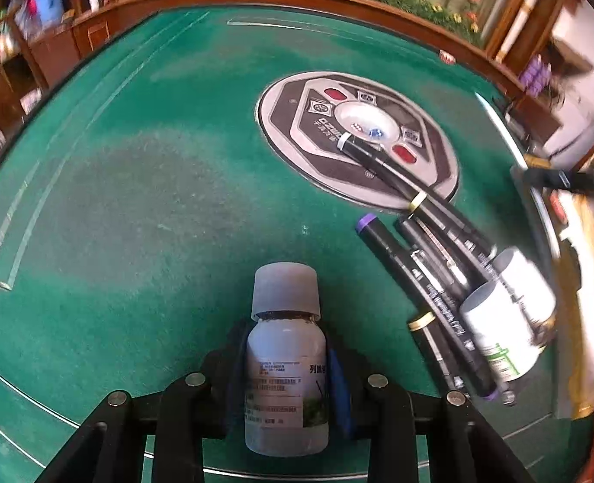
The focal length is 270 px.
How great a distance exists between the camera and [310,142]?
19.5 centimetres

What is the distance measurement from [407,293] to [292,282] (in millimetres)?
85

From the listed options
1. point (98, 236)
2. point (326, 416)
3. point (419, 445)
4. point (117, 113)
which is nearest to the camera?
point (326, 416)

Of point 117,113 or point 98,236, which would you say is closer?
point 98,236

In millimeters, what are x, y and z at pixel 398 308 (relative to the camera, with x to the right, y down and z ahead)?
(60, 38, 145)

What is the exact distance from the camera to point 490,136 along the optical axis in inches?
11.09

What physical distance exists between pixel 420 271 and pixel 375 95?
20.5 centimetres

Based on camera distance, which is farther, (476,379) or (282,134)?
(282,134)

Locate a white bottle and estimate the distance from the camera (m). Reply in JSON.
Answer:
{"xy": [286, 376], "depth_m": 0.082}

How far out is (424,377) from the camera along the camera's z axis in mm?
128

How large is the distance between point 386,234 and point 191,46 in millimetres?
344

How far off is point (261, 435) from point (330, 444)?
0.174ft

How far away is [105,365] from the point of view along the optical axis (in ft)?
0.338

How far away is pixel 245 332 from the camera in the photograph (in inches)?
3.87

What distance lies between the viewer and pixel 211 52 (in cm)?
25.9

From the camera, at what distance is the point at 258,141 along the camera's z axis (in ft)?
0.618

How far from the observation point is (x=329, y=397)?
88 millimetres

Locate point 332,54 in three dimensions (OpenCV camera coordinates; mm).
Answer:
(50, -254, 294)
